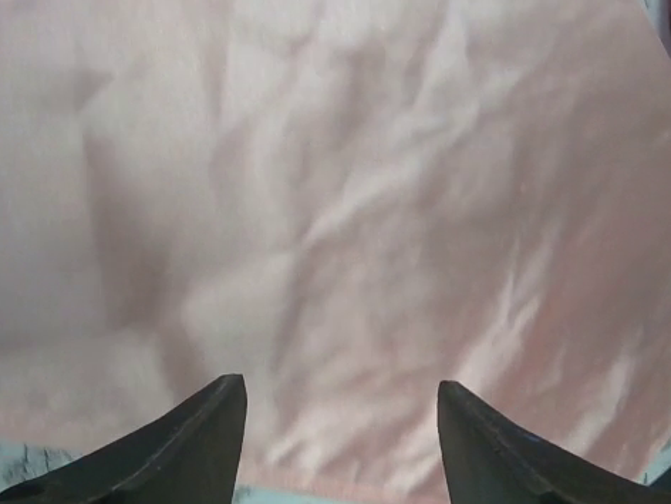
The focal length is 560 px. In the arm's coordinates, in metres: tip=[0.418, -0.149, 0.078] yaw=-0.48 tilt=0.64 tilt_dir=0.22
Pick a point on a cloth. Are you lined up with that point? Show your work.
Cloth: pixel (347, 191)
Going straight down, the gripper lands at: (256, 304)
Offset right in the image ≈ 0.036 m
Offset up in the image ≈ 0.035 m
Image right, in the arm's axes = (cos(yaw), sin(yaw)) = (cos(-0.48), sin(-0.48)) = (0.887, -0.462)
Image up, in the arm's axes = (-sin(yaw), cos(yaw)) = (0.462, 0.887)
Move = offset right × image right + offset up × image up = 0.036 × (0.887, -0.462) + 0.035 × (0.462, 0.887) = (0.048, 0.014) m
New position = tip + move = (0.418, -0.149) + (0.048, 0.014) = (0.466, -0.135) m
Length of the move = √(0.048² + 0.014²) = 0.050 m
Lined up (within 0.02 m)? 0.050 ≥ 0.02, so no
